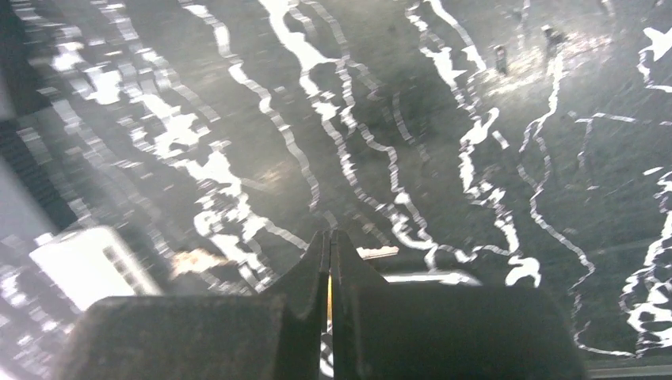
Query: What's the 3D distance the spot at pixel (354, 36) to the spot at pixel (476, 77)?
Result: 6.3 cm
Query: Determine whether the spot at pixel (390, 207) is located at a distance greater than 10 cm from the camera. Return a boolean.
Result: true
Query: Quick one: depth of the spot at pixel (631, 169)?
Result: 17.2 cm
